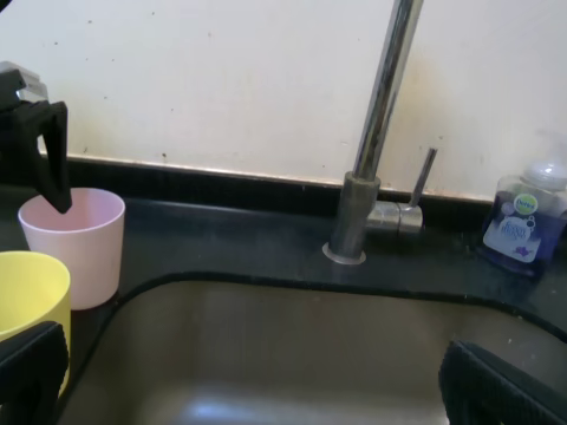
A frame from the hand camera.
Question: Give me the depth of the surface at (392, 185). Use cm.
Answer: 53.9 cm.

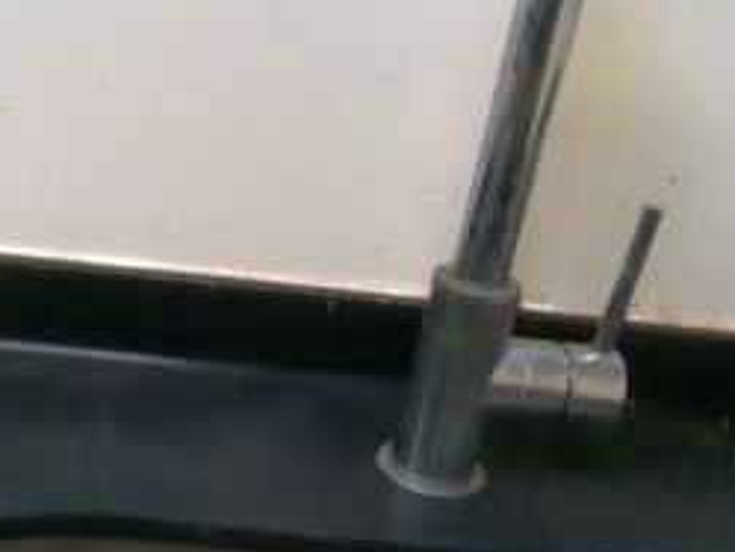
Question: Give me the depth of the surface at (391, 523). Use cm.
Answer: 39.6 cm.

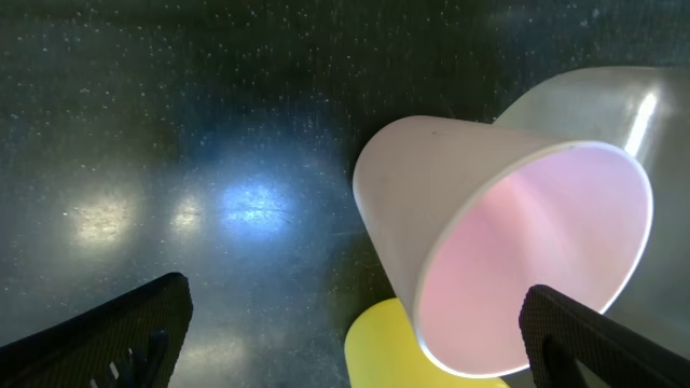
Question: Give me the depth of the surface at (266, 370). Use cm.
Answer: 19.1 cm.

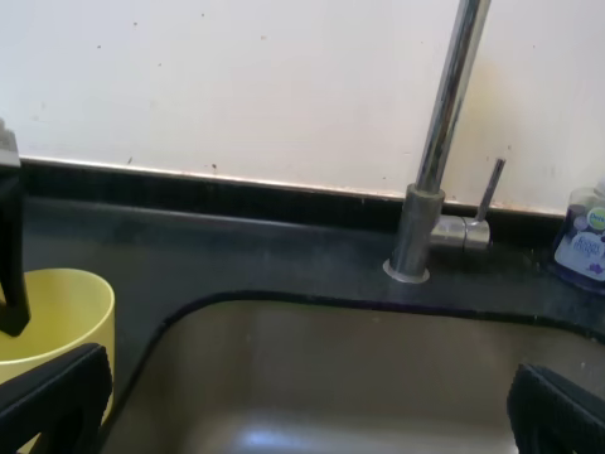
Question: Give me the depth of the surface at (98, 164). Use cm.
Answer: 48.8 cm.

